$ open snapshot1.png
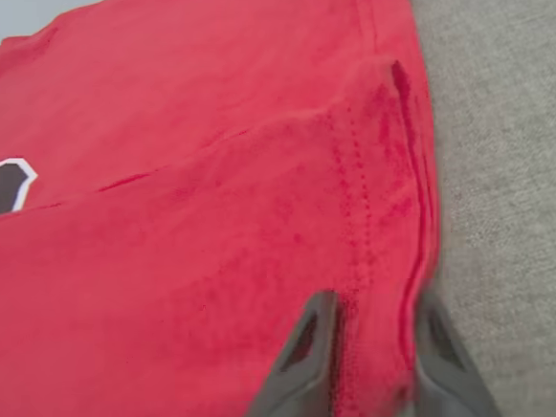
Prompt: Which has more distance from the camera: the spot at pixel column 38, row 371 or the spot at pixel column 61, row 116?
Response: The spot at pixel column 61, row 116, I'd say.

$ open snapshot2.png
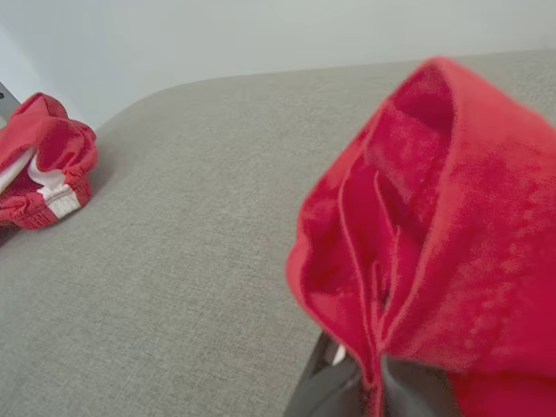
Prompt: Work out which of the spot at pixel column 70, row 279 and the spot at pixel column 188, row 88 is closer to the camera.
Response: That's the spot at pixel column 70, row 279.

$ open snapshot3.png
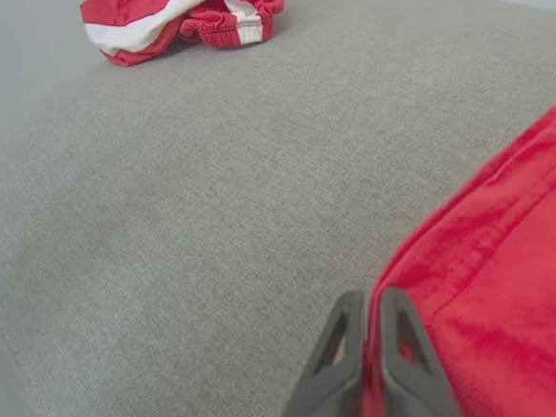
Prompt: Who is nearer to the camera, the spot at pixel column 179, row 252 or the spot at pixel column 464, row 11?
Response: Going with the spot at pixel column 179, row 252.

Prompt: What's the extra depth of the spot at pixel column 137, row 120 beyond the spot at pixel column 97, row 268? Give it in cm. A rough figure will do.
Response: 11 cm farther.

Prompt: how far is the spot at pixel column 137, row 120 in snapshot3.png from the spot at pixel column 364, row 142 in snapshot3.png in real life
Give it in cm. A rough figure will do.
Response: It's about 19 cm.

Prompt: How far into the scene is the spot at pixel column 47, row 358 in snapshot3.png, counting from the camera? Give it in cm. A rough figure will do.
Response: It's about 26 cm away.

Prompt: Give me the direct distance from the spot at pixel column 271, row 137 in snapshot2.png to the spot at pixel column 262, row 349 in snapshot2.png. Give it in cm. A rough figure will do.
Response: About 18 cm.

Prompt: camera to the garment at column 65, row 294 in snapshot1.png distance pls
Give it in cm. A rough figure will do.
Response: Roughly 14 cm from the viewpoint.

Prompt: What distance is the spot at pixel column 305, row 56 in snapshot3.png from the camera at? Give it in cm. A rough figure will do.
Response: About 39 cm.

